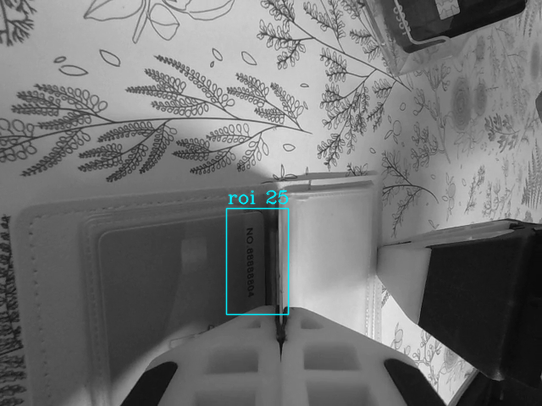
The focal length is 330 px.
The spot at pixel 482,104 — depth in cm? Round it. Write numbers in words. twenty-eight centimetres
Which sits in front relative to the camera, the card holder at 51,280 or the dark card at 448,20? the card holder
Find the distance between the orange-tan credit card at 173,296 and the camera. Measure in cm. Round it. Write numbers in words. ten centimetres
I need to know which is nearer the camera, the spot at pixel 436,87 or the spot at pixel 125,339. the spot at pixel 125,339
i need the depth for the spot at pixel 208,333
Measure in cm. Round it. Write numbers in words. seven centimetres
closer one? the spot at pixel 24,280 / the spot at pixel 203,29 the spot at pixel 24,280
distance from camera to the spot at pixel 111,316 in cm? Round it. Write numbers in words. nine centimetres
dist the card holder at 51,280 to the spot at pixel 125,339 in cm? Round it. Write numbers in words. three centimetres
